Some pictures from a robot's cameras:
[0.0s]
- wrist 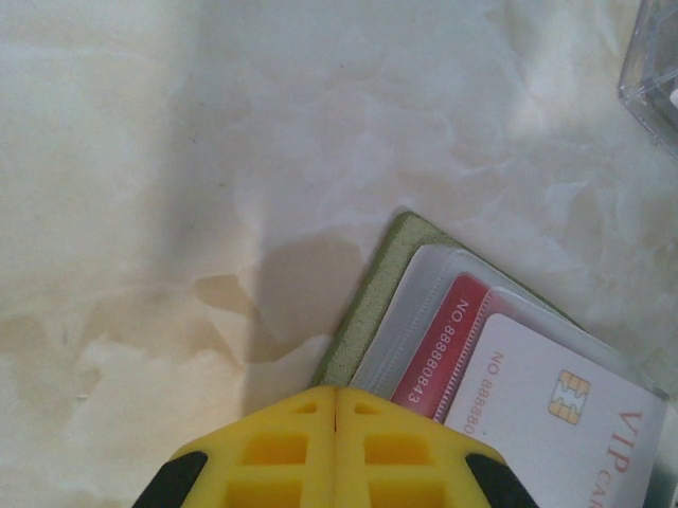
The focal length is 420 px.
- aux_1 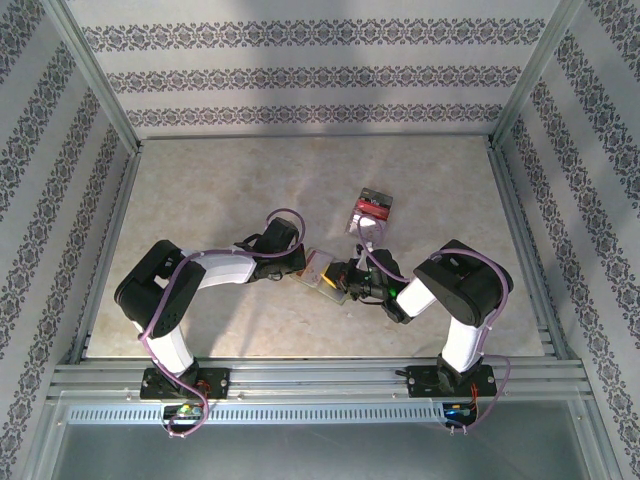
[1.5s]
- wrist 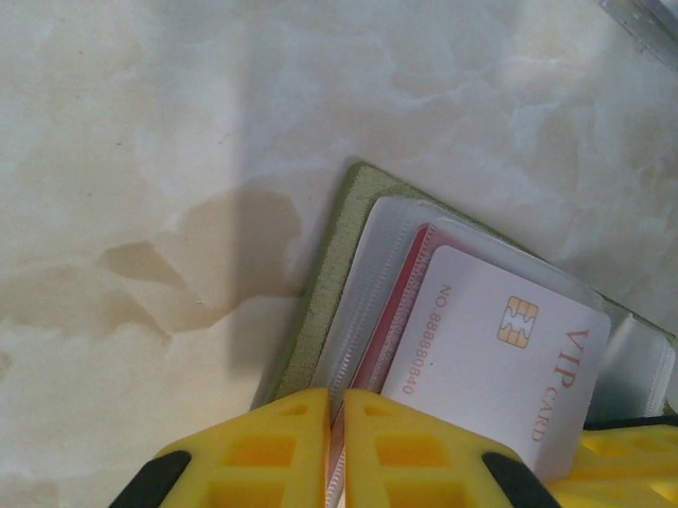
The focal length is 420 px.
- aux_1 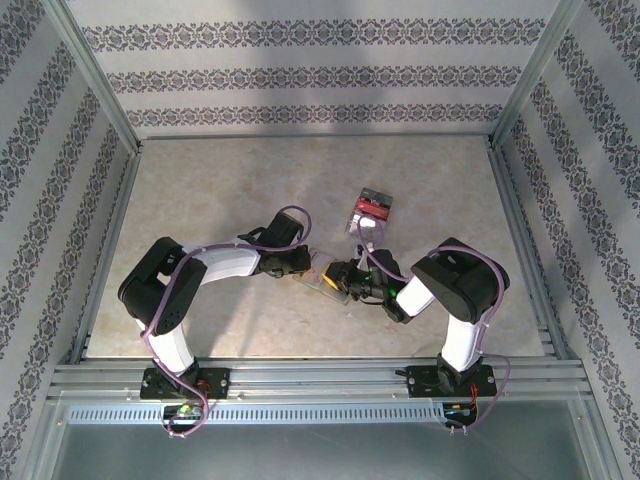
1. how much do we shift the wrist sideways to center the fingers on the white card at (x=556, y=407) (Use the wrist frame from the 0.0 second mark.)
5.3 cm right.
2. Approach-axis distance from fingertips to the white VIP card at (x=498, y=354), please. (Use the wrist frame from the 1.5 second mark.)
1.2 cm.
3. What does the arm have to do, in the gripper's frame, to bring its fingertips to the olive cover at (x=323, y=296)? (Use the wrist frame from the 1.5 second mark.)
0.3 cm left, then 2.2 cm up, then 1.3 cm forward.
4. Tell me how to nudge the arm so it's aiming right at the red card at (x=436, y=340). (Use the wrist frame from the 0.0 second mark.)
2.3 cm right, then 1.4 cm up.
